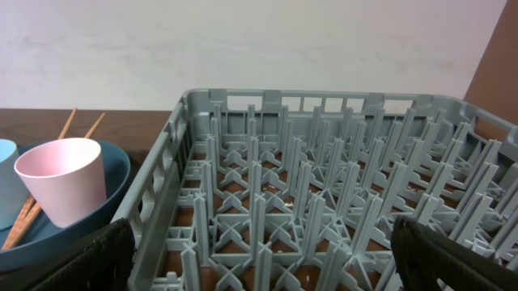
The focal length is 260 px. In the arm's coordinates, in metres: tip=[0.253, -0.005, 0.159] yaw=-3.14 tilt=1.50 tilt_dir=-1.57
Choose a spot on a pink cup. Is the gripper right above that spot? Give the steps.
Pink cup: pixel (67, 188)
Going straight down, the gripper lands: below the picture
Error right in the picture ≈ -0.187 m
Error up in the picture ≈ 0.137 m
Picture right, in the arm's axes = (cos(yaw), sin(yaw)) = (cos(-3.14), sin(-3.14)) = (-1.000, -0.002)
Picture up, in the arm's axes = (-sin(yaw), cos(yaw)) = (0.002, -1.000)
Move = error right · picture right + error up · picture up = -0.187 · (-1.000, -0.002) + 0.137 · (0.002, -1.000) = (0.187, -0.137) m
Goal = tip + move = (0.253, -0.005) + (0.187, -0.137) = (0.440, -0.142) m
Distance to move = √(0.187² + (-0.137)²) = 0.232 m
Lined up (within 0.02 m)? 0.232 ≥ 0.02, so no
